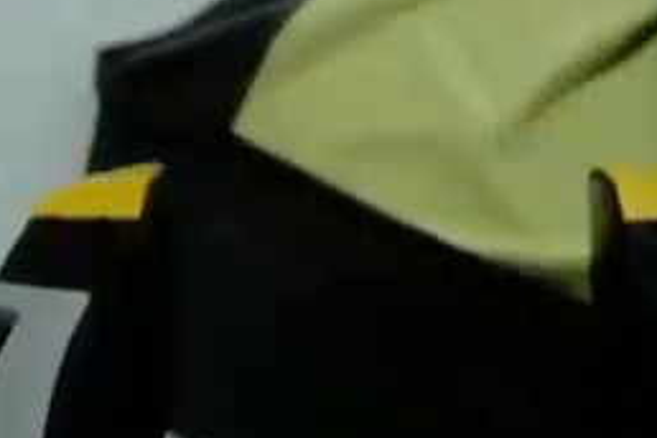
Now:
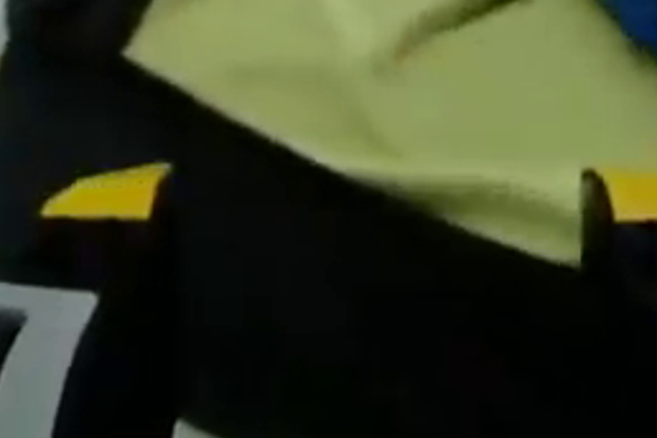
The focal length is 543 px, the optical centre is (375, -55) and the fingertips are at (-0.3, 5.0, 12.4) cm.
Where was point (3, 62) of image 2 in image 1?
[96, 133]
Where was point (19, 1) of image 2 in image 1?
[108, 66]
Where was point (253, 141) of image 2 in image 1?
[385, 226]
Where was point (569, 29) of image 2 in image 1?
out of view
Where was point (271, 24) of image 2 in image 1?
[385, 92]
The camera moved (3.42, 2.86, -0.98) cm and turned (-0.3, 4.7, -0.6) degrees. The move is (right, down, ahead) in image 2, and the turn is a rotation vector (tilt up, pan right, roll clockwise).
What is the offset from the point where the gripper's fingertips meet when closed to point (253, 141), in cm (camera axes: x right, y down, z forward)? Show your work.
Match in image 1: (385, 226)
Lens distortion: too large to triangulate
Depth ≈ 19.0 cm
Right of the camera ≈ -4.6 cm
Down from the camera ≈ 7.3 cm
Offset = (right, down, depth) - fingertips = (-4.6, 7.3, 19.0) - (-0.3, 5.0, 12.4) = (-4.3, 2.3, 6.6) cm
Would closing now pinch that exact spot? no
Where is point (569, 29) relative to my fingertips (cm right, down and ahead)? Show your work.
Match in image 1: out of view, so can't triangulate
Depth ≈ 25.2 cm
Right of the camera ≈ 9.5 cm
Down from the camera ≈ 4.1 cm
Offset = (right, down, depth) - fingertips = (9.5, 4.1, 25.2) - (-0.3, 5.0, 12.4) = (9.8, -0.9, 12.8) cm
Would closing now pinch that exact spot? no
